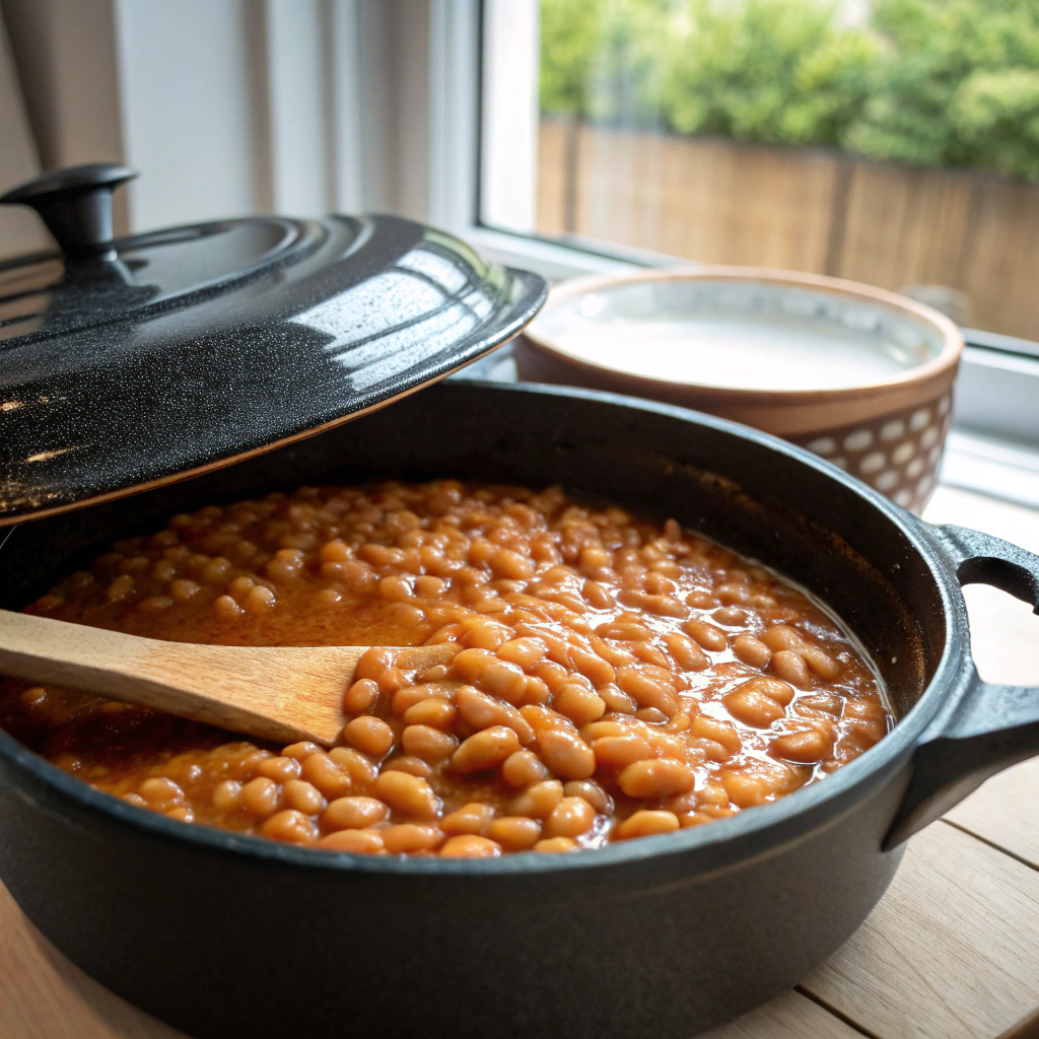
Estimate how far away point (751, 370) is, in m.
0.44
